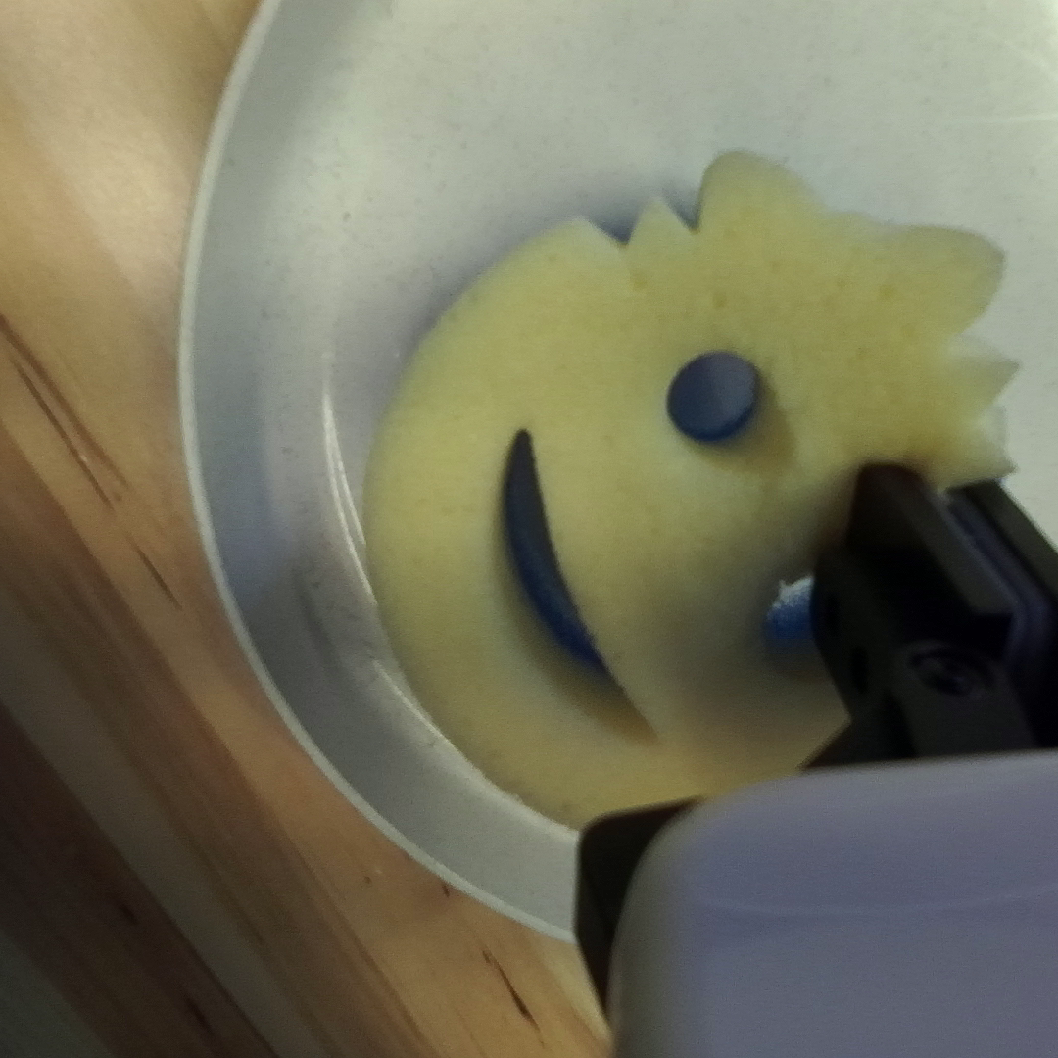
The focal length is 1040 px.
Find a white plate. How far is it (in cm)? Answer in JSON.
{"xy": [347, 374], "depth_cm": 19.3}
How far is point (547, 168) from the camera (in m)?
0.182
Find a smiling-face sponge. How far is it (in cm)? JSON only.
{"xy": [623, 510], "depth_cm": 15.5}
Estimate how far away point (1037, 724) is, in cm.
11.8
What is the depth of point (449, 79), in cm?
17.6
